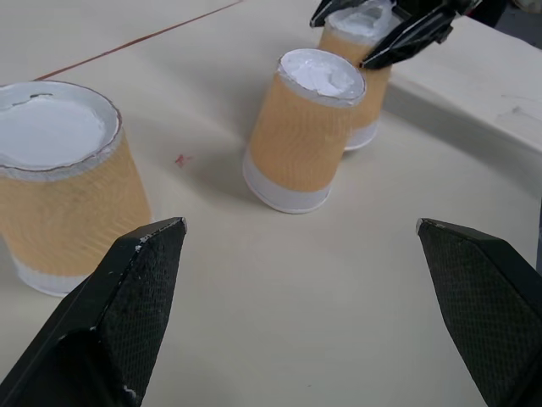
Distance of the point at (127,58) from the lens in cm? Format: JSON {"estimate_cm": 28.7}
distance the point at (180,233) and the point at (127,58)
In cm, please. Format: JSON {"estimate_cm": 25.2}
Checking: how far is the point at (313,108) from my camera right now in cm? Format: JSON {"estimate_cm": 18.2}
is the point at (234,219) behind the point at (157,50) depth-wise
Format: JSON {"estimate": false}
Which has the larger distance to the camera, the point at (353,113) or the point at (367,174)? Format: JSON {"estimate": "point at (367,174)"}
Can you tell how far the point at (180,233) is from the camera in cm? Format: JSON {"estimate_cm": 9.8}
